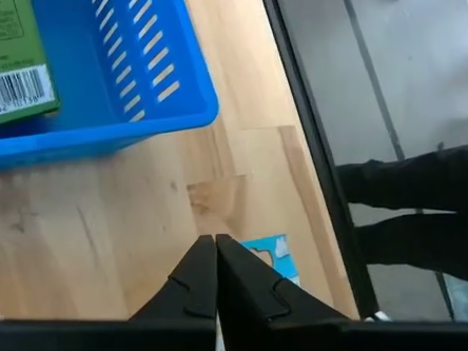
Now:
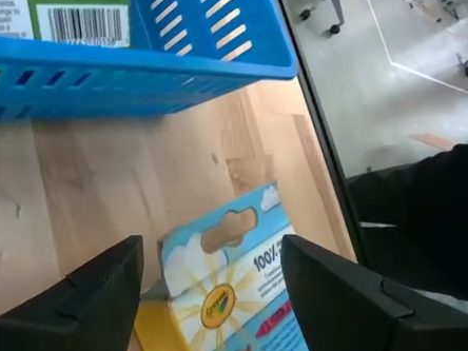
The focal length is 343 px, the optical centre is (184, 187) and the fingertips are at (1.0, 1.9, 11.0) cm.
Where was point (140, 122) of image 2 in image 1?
[90, 159]
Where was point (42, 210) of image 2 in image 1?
out of view
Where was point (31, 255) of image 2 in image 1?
out of view
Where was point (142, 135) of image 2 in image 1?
[92, 171]
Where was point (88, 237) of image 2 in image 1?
[28, 276]
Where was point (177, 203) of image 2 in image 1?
[126, 236]
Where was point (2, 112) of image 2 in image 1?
out of view
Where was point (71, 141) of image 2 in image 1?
[14, 186]
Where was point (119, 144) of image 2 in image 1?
[65, 183]
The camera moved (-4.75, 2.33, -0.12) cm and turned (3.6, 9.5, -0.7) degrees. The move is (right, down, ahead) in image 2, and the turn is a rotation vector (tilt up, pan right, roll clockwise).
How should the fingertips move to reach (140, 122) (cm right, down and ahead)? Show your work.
Same point in image 1: (90, 159)
Lens distortion: small
With the camera's turn undone = (90, 159) rotated by (-3.6, -9.5, 0.7) degrees = (26, 178)
Shift in x = 26 - 140 = -114 px
Pixels from centre = 26 - 184 = -158 px
Depth = (focal length * move right - pixels from centre * move ahead) / shift = (343 * (-4.75) - (-158) * (-0.12)) / (-114) = (-1629.25 - 18.96) / (-114) = -1648.21 / (-114) = 14.5 cm
Right of the camera = (x - centre x) * depth / focal length = (140 - 184) * 14.5 / 343 = -1.9 cm
Down from the camera = (y - centre y) * depth / focal length = (122 - 187) * 14.5 / 343 = -2.7 cm
Offset = (right, down, depth) - fingertips = (-1.9, -2.7, 14.5) - (1.0, 1.9, 11.0) = (-2.9, -4.6, 3.5) cm
Between the fingers? no
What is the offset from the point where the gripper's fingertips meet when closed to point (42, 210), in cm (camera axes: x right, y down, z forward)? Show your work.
Same point in image 1: out of view, so can't triangulate
Depth ≈ 11.0 cm
Right of the camera = (x - centre x) * depth / focal length = (42 - 184) * 11.0 / 343 = -4.6 cm
Down from the camera = (y - centre y) * depth / focal length = (210 - 187) * 11.0 / 343 = 0.7 cm
Offset = (right, down, depth) - fingertips = (-4.6, 0.7, 11.0) - (1.0, 1.9, 11.0) = (-5.6, -1.2, 0.0) cm
Between the fingers? no
